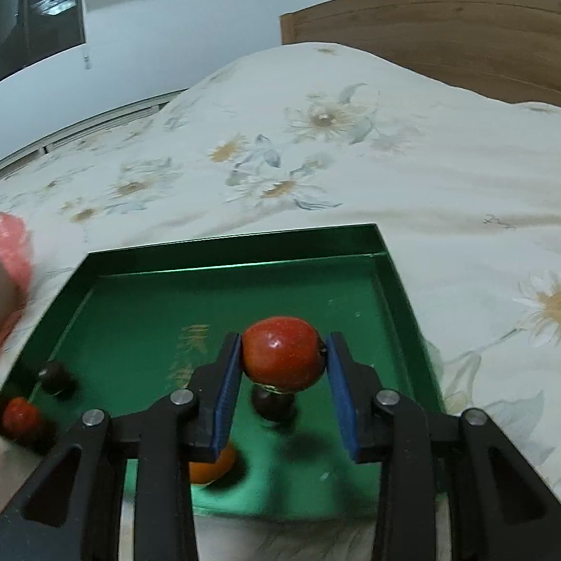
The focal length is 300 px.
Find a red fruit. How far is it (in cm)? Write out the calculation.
Pixel: (282, 358)
Opposite edges: (283, 316), (283, 392)
Apparent size = 392 - 316 = 76 px
Real size ≈ 2.8 cm
Depth = focal length × real size / apparent size = 300 × 2.8 / 76 = 11.1 cm
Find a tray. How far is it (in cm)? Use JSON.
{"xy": [139, 316], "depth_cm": 23.7}
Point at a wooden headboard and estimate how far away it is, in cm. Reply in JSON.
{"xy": [440, 35], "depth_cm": 61.9}
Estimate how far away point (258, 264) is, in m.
0.276
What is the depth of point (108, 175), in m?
0.568
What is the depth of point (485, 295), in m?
0.199
